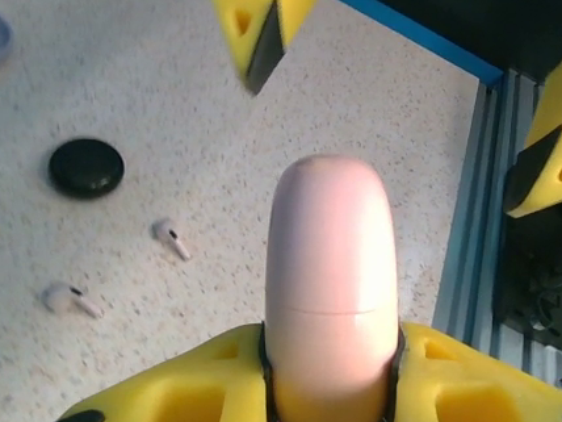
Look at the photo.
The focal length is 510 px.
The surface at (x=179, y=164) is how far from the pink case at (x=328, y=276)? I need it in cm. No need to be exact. 35 centimetres
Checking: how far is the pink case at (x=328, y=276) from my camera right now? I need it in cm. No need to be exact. 7 centimetres
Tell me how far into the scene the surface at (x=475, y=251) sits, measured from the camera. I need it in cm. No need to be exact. 46 centimetres
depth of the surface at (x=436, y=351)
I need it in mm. 78 millimetres
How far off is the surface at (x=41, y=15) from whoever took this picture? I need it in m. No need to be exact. 0.46 metres
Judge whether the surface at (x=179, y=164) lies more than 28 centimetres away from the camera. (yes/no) yes
